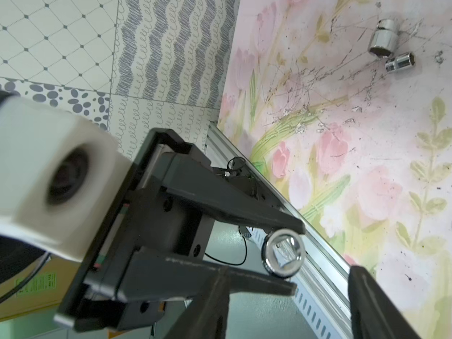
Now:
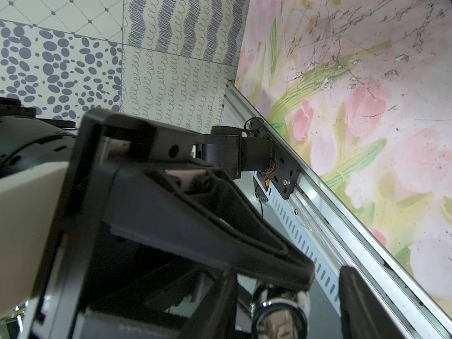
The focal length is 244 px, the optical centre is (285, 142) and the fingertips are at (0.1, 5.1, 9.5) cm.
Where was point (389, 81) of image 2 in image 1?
[349, 127]
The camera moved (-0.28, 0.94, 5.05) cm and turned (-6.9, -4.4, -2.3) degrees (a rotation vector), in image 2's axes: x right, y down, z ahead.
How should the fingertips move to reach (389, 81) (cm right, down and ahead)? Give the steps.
In image 1: (349, 127)
Lens distortion: small, but non-square pixels can throw off triangulation
Estimated depth ~ 28.7 cm
Right of the camera ~ 12.2 cm
Down from the camera ~ -6.6 cm
Offset = (right, down, depth) - fingertips = (12.2, -6.6, 28.7) - (0.1, 5.1, 9.5) = (12.1, -11.7, 19.2) cm
Is that point where the fingertips would close? no
